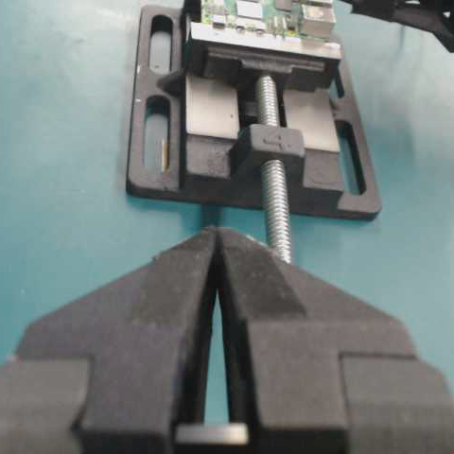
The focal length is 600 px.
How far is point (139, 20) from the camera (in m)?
0.474
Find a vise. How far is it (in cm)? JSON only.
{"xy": [188, 113], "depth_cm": 38.1}
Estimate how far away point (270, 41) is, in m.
0.399
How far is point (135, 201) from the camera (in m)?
0.368
